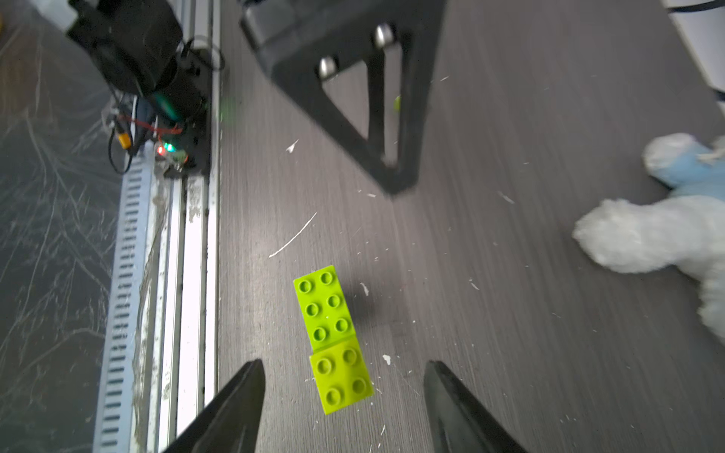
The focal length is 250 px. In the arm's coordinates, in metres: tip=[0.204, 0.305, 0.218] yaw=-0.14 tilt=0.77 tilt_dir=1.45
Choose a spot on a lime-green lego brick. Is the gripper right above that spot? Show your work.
Lime-green lego brick: at (338, 362)
Going straight down, the gripper lands at: (353, 351)
Error right in the image ≈ -0.009 m
Error up in the image ≈ -0.005 m
Image right, in the arm's axes = (cos(yaw), sin(yaw)) = (cos(-0.14), sin(-0.14)) = (0.990, -0.140)
Image up, in the arm's axes = (-sin(yaw), cos(yaw)) = (0.140, 0.990)
Move = error right · image right + error up · image up = -0.009 · (0.990, -0.140) + (-0.005) · (0.140, 0.990) = (-0.010, -0.004) m
New position = tip + move = (0.204, 0.305) + (-0.010, -0.004) = (0.194, 0.301) m
Length of the move = √((-0.010)² + (-0.004)²) = 0.011 m
Lined up (within 0.02 m)? 0.011 < 0.02, so yes
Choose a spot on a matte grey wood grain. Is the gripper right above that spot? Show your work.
Matte grey wood grain: at (582, 350)
Going straight down, the gripper lands at: (353, 351)
Error right in the image ≈ 0.252 m
Error up in the image ≈ -0.013 m
Image right, in the arm's axes = (cos(yaw), sin(yaw)) = (cos(-0.14), sin(-0.14)) = (0.990, -0.140)
Image up, in the arm's axes = (-sin(yaw), cos(yaw)) = (0.140, 0.990)
Move = error right · image right + error up · image up = 0.252 · (0.990, -0.140) + (-0.013) · (0.140, 0.990) = (0.248, -0.048) m
New position = tip + move = (0.204, 0.305) + (0.248, -0.048) = (0.452, 0.257) m
Length of the move = √(0.248² + (-0.048)²) = 0.253 m
Lined up (within 0.02 m)? 0.253 ≥ 0.02, so no
